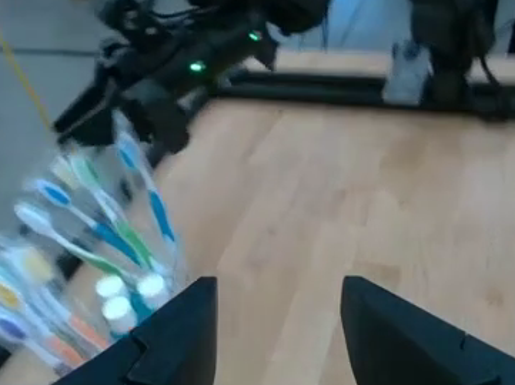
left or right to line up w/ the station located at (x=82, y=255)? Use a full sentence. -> From the hand's current position, the station located at (x=82, y=255) is to the left.
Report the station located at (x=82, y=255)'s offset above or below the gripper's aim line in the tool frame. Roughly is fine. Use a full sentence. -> The gripper's vertical error to the station located at (x=82, y=255), expressed in its own frame, is 5 inches down.
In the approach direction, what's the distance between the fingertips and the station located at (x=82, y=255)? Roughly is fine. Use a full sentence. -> The remaining forward travel before the fingers are even with the station located at (x=82, y=255) is 10 inches.
